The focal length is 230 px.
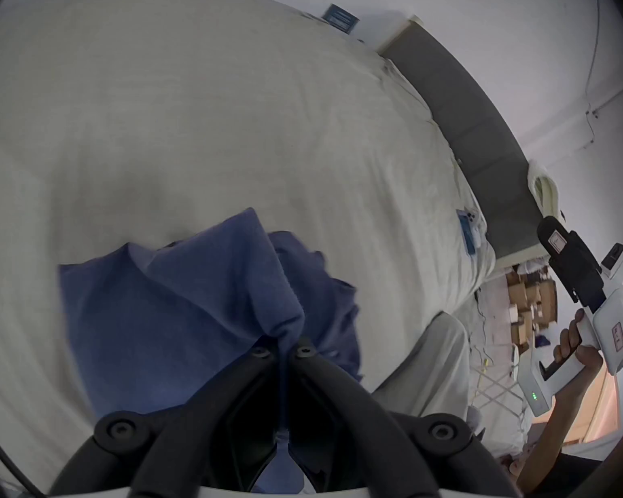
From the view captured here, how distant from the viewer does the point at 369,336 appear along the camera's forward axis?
1.022 ft

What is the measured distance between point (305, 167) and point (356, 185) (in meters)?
0.10

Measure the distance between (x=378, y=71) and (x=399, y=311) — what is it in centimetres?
84.5

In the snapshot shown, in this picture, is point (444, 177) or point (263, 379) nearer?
point (263, 379)

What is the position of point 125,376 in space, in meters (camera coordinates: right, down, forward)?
(-0.136, 0.101, 0.116)

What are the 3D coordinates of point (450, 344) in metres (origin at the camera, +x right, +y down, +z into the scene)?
(0.279, 0.189, 0.381)

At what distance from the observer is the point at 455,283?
1.727 feet

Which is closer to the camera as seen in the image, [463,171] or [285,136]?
[285,136]

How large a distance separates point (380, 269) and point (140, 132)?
37.2 centimetres

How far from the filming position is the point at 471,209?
0.69 m

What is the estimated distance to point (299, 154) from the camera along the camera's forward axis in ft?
1.01

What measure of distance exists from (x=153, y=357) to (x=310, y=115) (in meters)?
0.40

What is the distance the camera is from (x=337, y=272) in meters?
0.29

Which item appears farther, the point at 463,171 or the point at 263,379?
the point at 463,171

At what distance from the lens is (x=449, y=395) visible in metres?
0.32

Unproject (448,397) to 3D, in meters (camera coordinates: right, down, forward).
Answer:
(0.258, 0.272, 0.319)

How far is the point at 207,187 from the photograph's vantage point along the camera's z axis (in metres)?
0.22

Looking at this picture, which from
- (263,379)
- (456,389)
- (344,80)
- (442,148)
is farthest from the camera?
(442,148)

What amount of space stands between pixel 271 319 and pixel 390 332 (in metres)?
0.29

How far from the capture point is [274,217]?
0.26 m

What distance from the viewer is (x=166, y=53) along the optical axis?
21.6 cm

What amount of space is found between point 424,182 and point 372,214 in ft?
0.94

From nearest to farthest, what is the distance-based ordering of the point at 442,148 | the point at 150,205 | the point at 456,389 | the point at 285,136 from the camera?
the point at 150,205, the point at 285,136, the point at 456,389, the point at 442,148
